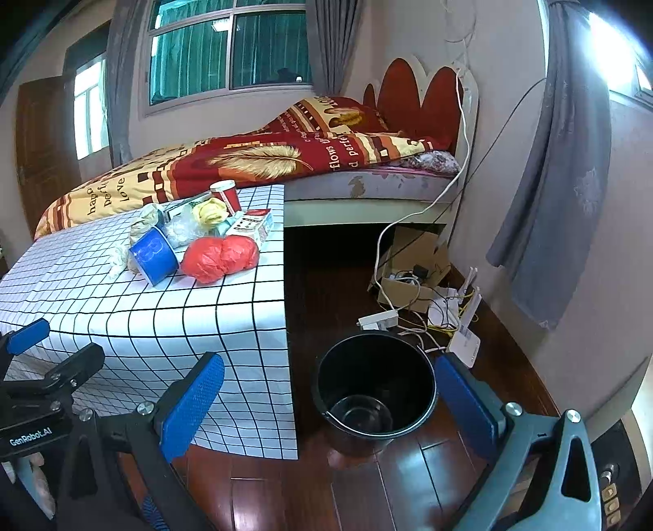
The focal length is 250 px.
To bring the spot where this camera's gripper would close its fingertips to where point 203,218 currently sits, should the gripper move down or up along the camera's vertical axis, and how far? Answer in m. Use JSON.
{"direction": "up", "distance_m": 0.145}

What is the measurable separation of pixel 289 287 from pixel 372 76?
1820mm

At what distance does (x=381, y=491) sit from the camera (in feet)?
1.39

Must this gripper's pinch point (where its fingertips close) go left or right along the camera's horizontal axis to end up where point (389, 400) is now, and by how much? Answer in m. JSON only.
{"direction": "right", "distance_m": 0.156}

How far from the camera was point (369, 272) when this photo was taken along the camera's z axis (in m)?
1.12

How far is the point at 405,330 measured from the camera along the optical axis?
83.3 cm

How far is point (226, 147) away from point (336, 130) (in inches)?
26.94

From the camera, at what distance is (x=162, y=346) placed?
0.27 metres

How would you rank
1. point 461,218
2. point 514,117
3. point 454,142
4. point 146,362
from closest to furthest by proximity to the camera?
point 146,362
point 514,117
point 454,142
point 461,218

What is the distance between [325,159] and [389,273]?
56.6 cm

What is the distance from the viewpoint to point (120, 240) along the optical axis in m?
0.45

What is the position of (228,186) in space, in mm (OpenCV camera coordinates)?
(-199, -187, 441)

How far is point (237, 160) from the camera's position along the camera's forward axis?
694 mm

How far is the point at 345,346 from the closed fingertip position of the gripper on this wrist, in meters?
0.40

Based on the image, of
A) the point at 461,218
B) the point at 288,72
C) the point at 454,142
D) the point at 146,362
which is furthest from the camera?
the point at 288,72

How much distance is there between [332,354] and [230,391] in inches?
8.44

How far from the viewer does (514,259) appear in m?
0.55

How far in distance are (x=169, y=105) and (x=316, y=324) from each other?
2.29m

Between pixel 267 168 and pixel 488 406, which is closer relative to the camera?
pixel 488 406

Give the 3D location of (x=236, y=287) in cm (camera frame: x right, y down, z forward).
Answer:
(-12.1, 0.8, 31.1)

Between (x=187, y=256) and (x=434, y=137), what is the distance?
3.227ft

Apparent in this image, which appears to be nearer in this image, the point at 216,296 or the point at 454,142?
the point at 216,296

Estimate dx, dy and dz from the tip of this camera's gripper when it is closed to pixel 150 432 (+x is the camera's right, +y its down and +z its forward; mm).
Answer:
(-59, 12, -75)

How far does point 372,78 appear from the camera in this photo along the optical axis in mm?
1514

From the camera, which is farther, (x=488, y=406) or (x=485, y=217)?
(x=485, y=217)

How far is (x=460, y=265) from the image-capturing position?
100.8cm

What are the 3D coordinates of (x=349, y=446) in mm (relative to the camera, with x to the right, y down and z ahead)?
(45, 362, 465)
